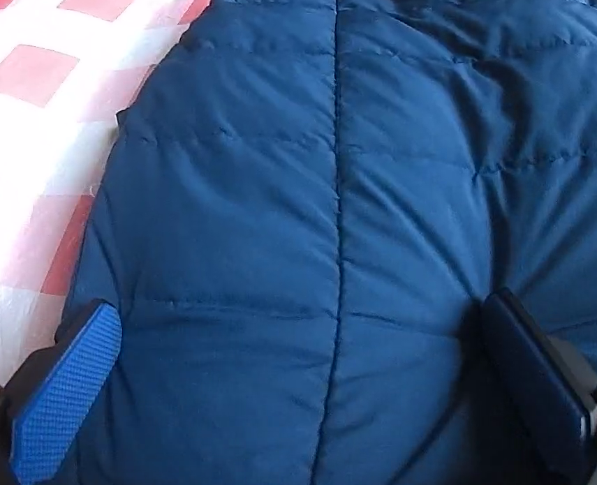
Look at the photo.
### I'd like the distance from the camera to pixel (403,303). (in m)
approx. 0.11 metres

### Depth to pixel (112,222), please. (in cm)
approx. 13 centimetres

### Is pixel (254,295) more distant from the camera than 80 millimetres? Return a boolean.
true

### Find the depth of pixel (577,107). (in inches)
approx. 5 inches

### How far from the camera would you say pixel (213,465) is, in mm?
approx. 91 millimetres

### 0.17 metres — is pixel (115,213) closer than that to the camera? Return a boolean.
true

